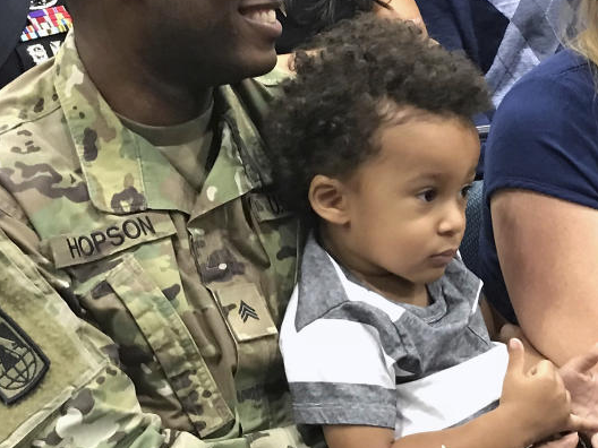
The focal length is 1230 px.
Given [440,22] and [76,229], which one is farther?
[440,22]

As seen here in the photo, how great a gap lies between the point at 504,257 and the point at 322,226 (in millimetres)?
289

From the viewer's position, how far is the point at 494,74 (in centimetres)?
294

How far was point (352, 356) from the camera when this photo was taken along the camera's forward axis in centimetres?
163

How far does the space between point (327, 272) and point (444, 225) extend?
0.18m

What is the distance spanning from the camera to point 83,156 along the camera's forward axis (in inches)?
64.7

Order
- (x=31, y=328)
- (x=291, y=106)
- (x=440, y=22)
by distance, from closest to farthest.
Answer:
1. (x=31, y=328)
2. (x=291, y=106)
3. (x=440, y=22)

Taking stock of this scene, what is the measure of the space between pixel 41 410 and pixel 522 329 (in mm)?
769

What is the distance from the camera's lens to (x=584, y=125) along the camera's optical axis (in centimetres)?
183

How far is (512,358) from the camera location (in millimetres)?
1629

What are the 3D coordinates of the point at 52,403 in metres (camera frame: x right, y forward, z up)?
(-0.29, 1.49, -0.21)

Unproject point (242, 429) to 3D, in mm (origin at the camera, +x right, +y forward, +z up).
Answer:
(-76, 1684, -279)

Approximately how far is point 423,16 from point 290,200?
129cm

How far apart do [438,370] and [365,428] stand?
0.19 m

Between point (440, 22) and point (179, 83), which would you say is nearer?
point (179, 83)

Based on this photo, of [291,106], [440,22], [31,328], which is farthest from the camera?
[440,22]

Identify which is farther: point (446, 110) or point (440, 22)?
point (440, 22)

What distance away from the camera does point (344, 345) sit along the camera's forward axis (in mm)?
1641

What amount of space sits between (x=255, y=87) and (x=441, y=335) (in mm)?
491

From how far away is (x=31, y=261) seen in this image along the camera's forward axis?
154 cm

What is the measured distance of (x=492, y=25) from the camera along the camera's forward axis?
2948 millimetres

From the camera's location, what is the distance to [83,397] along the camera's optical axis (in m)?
1.49

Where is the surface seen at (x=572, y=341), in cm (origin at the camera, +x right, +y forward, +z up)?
(40, 178, -17)
